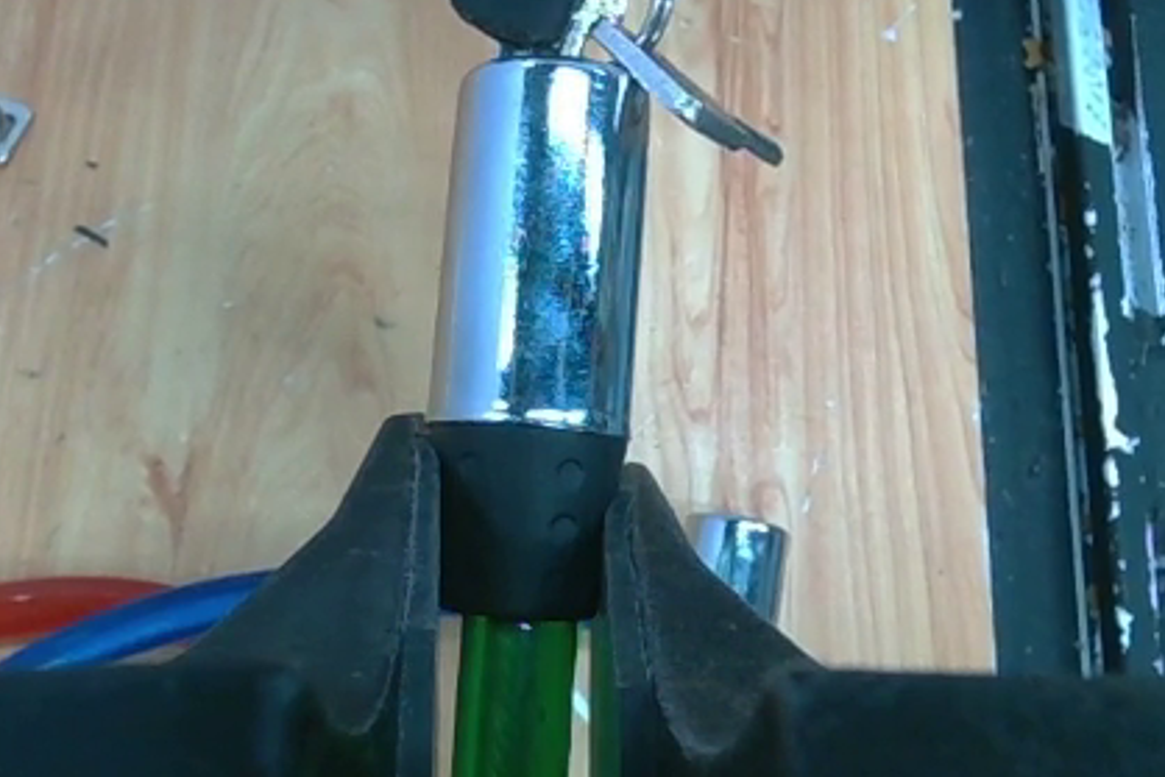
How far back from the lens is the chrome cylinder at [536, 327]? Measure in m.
0.12 m
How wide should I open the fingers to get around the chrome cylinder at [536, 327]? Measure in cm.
2 cm
